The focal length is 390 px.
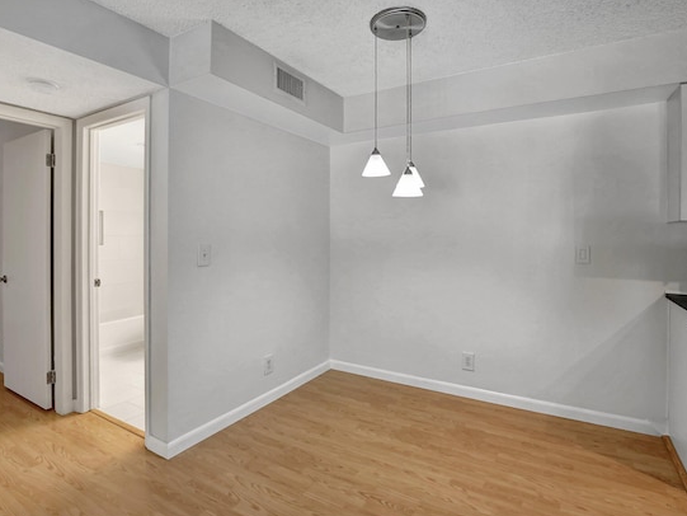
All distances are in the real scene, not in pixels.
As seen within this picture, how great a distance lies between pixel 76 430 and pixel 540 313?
11.1ft

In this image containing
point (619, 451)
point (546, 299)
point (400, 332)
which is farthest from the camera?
point (400, 332)

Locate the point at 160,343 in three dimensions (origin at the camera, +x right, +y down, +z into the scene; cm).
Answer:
(-112, 52, 235)

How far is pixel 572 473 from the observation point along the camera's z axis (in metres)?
2.24

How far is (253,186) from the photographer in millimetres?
2927

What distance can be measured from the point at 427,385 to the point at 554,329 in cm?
112

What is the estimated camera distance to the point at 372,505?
1.96m

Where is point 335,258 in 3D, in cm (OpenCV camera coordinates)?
(-8, 0, 387)

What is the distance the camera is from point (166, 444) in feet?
7.56

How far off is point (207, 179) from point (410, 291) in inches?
76.3

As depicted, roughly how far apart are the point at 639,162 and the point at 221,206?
2818 millimetres

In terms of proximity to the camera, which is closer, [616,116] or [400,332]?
[616,116]

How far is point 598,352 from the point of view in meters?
2.82

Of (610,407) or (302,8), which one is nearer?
(302,8)

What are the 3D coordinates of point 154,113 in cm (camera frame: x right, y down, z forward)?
(-116, -88, 234)

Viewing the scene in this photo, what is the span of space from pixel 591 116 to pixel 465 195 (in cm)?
98

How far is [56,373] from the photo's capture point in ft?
9.25

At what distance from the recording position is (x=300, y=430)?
8.85 ft

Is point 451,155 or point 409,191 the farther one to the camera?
point 451,155

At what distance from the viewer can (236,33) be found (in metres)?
2.26

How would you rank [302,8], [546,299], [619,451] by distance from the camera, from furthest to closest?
[546,299]
[619,451]
[302,8]

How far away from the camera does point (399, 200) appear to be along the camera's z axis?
3.50 m

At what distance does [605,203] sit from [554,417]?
157 centimetres
